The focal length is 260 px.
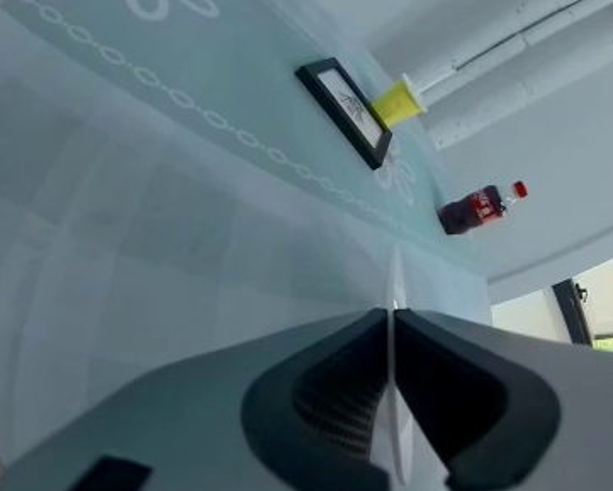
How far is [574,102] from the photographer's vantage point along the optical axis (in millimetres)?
423

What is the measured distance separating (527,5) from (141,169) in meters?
0.87

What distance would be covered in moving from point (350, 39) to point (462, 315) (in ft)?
1.92

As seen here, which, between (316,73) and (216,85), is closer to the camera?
(216,85)

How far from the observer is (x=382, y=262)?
25.3cm

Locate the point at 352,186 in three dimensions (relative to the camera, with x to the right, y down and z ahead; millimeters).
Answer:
(47, -62, 263)

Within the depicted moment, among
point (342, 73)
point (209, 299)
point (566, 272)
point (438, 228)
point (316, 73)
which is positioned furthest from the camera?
point (566, 272)

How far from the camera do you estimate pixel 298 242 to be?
19.1 cm

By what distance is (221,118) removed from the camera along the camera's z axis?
176 millimetres

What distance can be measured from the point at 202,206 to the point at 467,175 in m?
0.87

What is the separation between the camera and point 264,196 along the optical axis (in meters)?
0.18

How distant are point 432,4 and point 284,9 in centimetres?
69.9

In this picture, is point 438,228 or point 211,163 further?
point 438,228

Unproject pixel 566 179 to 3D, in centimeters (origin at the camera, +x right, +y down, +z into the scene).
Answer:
(81.9, -17.7, 53.1)

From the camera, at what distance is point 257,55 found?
22.2 cm

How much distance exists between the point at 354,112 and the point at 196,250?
267mm

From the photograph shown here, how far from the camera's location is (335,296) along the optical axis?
19.8cm

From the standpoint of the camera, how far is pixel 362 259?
234 mm

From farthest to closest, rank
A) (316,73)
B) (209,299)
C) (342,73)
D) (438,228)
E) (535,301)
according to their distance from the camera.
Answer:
(535,301) > (438,228) > (342,73) > (316,73) > (209,299)

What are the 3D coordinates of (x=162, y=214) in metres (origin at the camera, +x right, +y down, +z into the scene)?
(-0.077, -0.013, 0.135)

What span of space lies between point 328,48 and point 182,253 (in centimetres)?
39.3

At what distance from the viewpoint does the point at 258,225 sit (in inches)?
6.86

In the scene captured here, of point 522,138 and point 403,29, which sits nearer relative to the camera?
point 522,138
